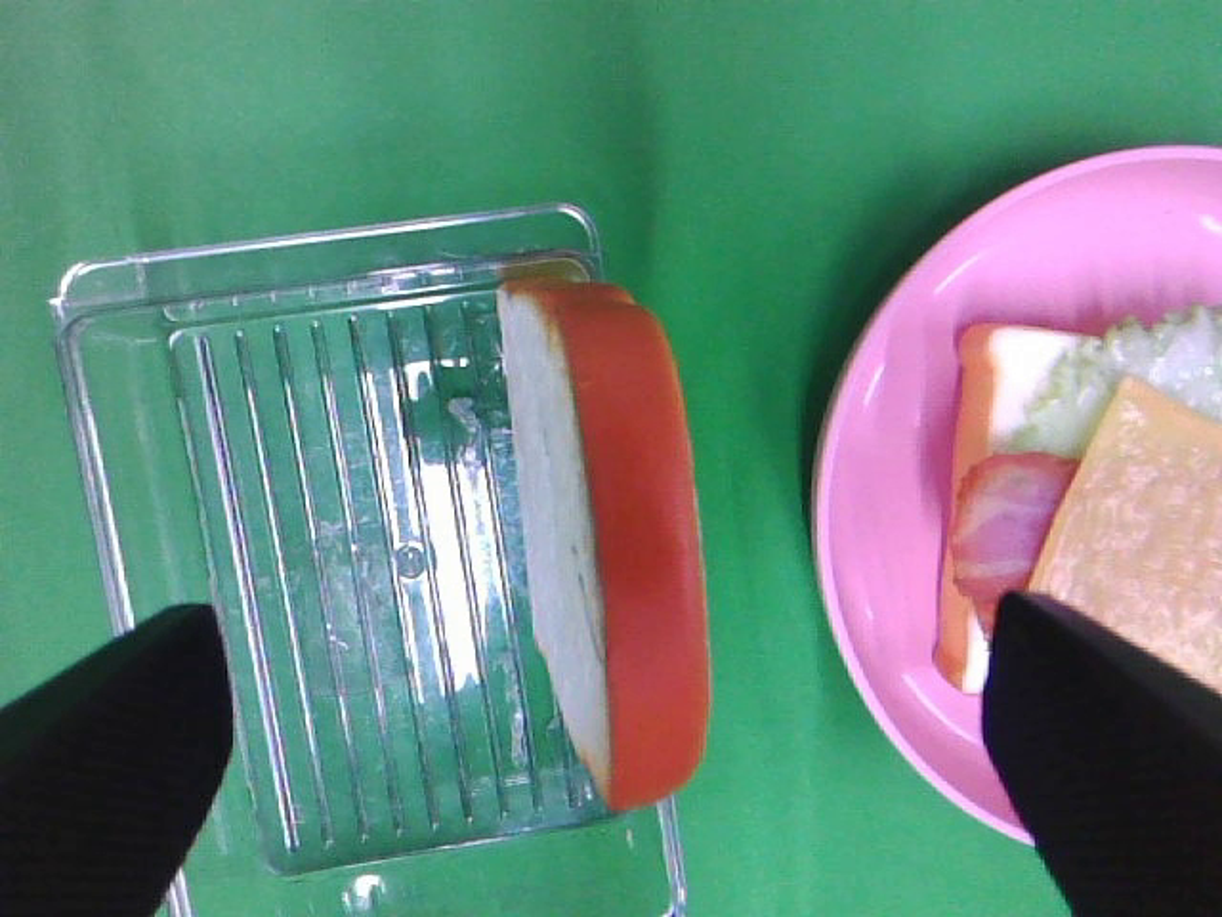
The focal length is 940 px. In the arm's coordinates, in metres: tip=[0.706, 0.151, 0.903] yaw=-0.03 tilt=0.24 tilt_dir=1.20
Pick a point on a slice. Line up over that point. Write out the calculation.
Slice: pixel (596, 396)
Spot straight below the gripper: (585, 578)
Error right in the image ≈ 0.002 m
Error up in the image ≈ 0.030 m
Image right, in the arm's axes = (cos(yaw), sin(yaw)) = (cos(-0.03), sin(-0.03)) = (1.000, -0.030)
Image up, in the arm's axes = (-sin(yaw), cos(yaw)) = (0.030, 1.000)
Move = error right * image right + error up * image up = 0.002 * (1.000, -0.030) + 0.030 * (0.030, 1.000) = (0.003, 0.030) m
Goal = tip + move = (0.706, 0.151) + (0.003, 0.030) = (0.709, 0.181) m
Distance to move = sqrt(0.003^2 + 0.030^2) = 0.030 m
Lined up before moving (within 0.02 m)? 0.030 >= 0.02, so no
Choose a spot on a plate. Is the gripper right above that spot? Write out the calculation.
Plate: pixel (1110, 237)
Spot straight below the gripper: (585, 578)
Error right in the image ≈ 0.167 m
Error up in the image ≈ 0.065 m
Image right, in the arm's axes = (cos(yaw), sin(yaw)) = (cos(-0.03), sin(-0.03)) = (1.000, -0.030)
Image up, in the arm's axes = (-sin(yaw), cos(yaw)) = (0.030, 1.000)
Move = error right * image right + error up * image up = 0.167 * (1.000, -0.030) + 0.065 * (0.030, 1.000) = (0.169, 0.060) m
Goal = tip + move = (0.706, 0.151) + (0.169, 0.060) = (0.875, 0.211) m
Distance to move = sqrt(0.169^2 + 0.060^2) = 0.179 m
Lined up (within 0.02 m)? 0.179 >= 0.02, so no
